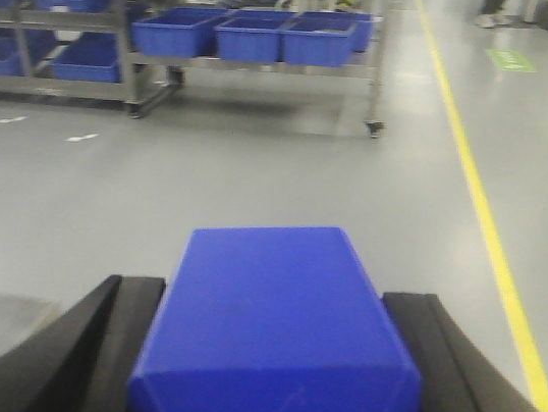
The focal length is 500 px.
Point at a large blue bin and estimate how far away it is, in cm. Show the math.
Pixel: (275, 361)
Edge pixels: (142, 353), (407, 353)
Apparent size = 407 - 142 = 265 px
Actual size ≈ 4.1 cm
Depth = focal length × actual size / apparent size = 500 × 4.1 / 265 = 7.7 cm
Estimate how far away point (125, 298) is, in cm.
10.6
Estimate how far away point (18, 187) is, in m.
2.131
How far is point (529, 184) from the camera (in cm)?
231.9
